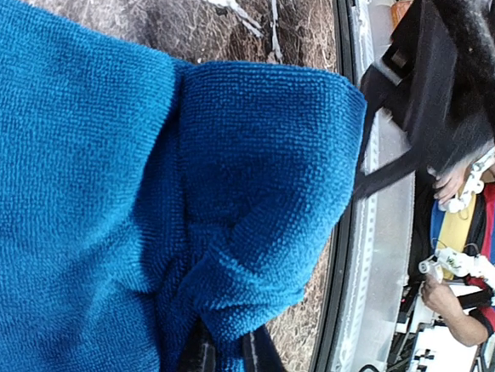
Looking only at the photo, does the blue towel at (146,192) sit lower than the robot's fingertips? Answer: No.
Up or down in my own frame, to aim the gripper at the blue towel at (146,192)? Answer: Up.
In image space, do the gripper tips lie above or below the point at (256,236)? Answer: Below.
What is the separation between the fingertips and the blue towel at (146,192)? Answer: 5.3 centimetres.
